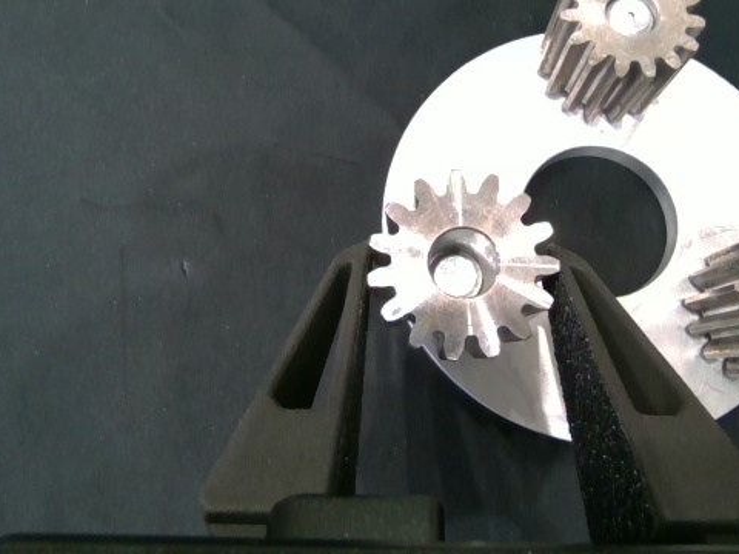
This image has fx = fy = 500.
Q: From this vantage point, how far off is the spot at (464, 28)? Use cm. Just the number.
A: 19
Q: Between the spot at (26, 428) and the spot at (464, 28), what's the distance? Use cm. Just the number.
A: 20
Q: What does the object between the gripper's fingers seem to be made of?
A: It seems to be made of metal.
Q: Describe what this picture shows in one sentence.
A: A dark gripper holds a silvery gear over the edge of a round metal plate with a central hole, with two more gears on the plate and a dark surface beneath.
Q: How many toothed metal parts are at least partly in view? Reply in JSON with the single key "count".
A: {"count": 3}
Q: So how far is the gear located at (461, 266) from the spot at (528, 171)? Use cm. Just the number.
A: 6
